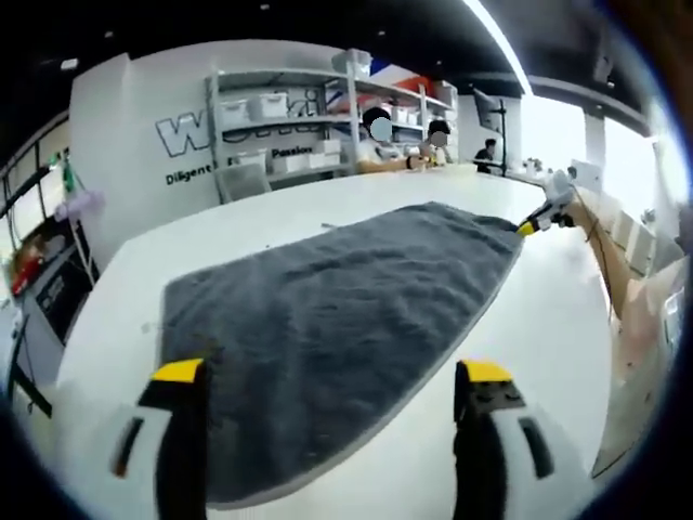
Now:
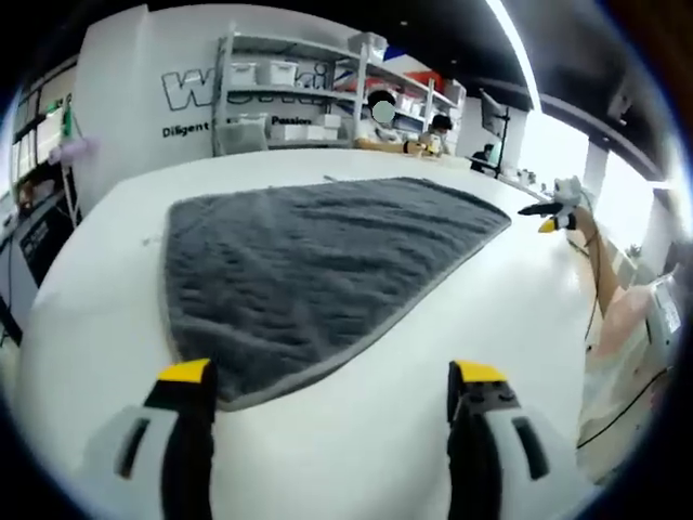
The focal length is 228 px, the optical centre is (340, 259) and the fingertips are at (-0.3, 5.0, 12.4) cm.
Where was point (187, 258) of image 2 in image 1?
[181, 354]
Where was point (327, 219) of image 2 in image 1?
[321, 290]
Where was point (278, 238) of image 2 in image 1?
[269, 323]
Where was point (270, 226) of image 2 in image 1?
[260, 308]
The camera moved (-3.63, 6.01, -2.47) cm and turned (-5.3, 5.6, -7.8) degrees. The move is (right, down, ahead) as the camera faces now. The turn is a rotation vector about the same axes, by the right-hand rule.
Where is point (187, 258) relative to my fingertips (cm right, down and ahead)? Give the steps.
Match in image 1: (181, 354)
Lens distortion: too large to triangulate
Depth by eye ≈ 19.5 cm
Right of the camera ≈ -15.6 cm
Down from the camera ≈ -0.1 cm
Offset = (right, down, depth) - fingertips = (-15.6, -0.1, 19.5) - (-0.3, 5.0, 12.4) = (-15.3, -5.1, 7.1) cm
Is that point where the fingertips would close? no
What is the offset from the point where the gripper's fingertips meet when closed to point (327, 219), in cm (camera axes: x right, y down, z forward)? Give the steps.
Match in image 1: (321, 290)
Lens distortion: small
With the camera's turn undone = (321, 290) rotated by (5.3, -5.6, 7.8) degrees = (296, 265)
Parallax in y = 265 - 219 = 46 px
Pixels from centre = 265 - 259 = 6 px
Depth = (focal length * move down - pixels from centre * move ahead) / parallax = (228 * 6.01 - 6 * (-2.47)) / 46 = (1370.28 - (-14.82)) / 46 = 1385.1 / 46 = 30.1 cm
Right of the camera = (x - centre x) * depth / focal length = (327 - 340) * 30.1 / 228 = -1.7 cm
Down from the camera = (y - centre y) * depth / focal length = (219 - 259) * 30.1 / 228 = -5.3 cm
Offset = (right, down, depth) - fingertips = (-1.7, -5.3, 30.1) - (-0.3, 5.0, 12.4) = (-1.4, -10.3, 17.7) cm
Is that point where the fingertips would close? no
